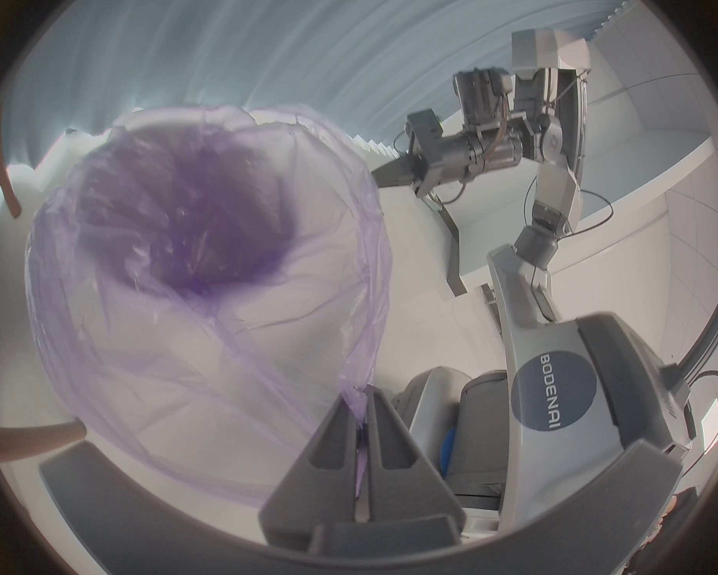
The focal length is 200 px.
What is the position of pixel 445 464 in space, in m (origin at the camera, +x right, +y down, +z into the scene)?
(0.113, 0.232, 0.197)

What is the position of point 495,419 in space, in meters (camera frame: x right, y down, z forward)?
(0.150, 0.146, 0.170)

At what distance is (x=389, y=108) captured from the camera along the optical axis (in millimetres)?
918

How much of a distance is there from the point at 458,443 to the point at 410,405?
0.332 ft

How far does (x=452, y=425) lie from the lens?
251 millimetres

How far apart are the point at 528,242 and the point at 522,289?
11.8 cm

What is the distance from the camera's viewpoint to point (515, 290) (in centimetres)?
26.6

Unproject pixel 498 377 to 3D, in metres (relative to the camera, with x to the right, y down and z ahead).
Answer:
(0.182, 0.117, 0.217)

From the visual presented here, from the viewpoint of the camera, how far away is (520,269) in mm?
304

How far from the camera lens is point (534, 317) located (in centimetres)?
20.8

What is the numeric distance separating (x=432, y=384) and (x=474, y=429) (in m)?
0.122

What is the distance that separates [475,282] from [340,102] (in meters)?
1.275

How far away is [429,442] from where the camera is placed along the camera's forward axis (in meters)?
0.226

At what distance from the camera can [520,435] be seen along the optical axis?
0.338ft

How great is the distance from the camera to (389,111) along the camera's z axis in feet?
3.119

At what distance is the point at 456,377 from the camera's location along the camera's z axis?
34.5 centimetres

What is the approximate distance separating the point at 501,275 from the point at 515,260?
5.5 cm
